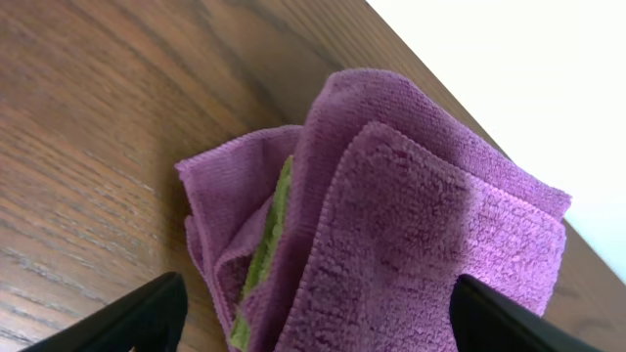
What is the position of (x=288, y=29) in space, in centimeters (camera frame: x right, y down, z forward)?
(-1.9, -10.0, 21.6)

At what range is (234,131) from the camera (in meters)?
0.189

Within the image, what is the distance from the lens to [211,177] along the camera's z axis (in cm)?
15.2

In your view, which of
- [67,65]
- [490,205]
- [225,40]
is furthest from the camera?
[225,40]

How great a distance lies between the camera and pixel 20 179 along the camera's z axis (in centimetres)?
14.0

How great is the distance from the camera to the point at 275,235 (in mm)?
149

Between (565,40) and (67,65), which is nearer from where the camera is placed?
(67,65)

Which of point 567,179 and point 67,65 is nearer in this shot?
point 67,65

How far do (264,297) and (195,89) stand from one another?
0.127m

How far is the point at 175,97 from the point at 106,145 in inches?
1.70

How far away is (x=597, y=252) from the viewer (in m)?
0.394

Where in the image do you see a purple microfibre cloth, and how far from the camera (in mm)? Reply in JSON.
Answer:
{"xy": [391, 225], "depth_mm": 118}

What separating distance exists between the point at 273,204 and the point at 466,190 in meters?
0.088

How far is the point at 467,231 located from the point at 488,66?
0.686 feet

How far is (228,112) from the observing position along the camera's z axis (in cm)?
18.8

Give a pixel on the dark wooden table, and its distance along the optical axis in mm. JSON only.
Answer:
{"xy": [89, 128], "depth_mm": 154}

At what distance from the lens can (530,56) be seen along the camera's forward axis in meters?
0.258

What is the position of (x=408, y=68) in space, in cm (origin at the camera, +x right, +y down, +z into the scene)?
(7.8, -9.1, 26.8)

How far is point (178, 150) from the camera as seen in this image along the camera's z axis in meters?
0.173
